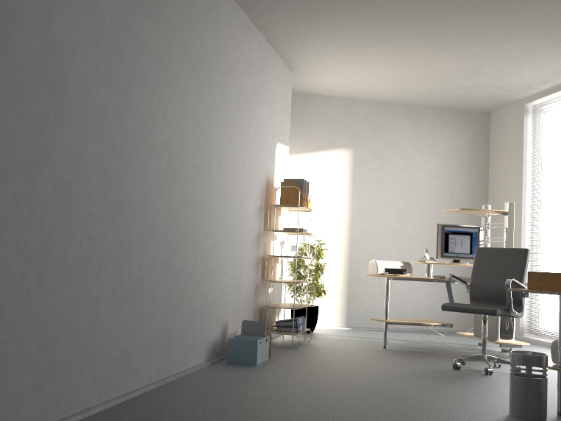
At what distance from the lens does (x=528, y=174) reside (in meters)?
8.14

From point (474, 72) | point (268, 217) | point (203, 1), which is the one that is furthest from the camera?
point (474, 72)

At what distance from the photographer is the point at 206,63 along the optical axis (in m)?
4.87

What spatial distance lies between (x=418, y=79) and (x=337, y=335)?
122 inches

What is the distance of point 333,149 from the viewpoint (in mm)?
8444

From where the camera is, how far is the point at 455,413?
382cm

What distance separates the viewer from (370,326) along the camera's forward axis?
27.6 ft

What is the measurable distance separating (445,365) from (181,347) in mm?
2427

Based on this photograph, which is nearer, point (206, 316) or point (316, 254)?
point (206, 316)

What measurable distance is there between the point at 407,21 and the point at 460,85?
7.21 feet

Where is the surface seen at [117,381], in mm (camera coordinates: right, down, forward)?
(-922, 965, 3679)

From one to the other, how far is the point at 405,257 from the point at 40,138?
634 cm

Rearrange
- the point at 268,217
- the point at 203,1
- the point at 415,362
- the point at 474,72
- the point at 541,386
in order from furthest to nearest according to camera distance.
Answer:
the point at 474,72 → the point at 268,217 → the point at 415,362 → the point at 203,1 → the point at 541,386

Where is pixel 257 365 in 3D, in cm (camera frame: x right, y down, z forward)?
(-18, 123, 517)

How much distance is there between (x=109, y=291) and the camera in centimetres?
356

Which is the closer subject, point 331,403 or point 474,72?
point 331,403

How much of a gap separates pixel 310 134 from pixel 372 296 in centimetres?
224

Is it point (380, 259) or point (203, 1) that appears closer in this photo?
point (203, 1)

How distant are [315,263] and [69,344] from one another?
5312 mm

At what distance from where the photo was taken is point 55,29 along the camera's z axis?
3008 millimetres

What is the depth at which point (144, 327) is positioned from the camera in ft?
13.1

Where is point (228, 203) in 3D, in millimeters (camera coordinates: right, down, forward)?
(-437, -58, 5459)

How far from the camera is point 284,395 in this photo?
4.08 m
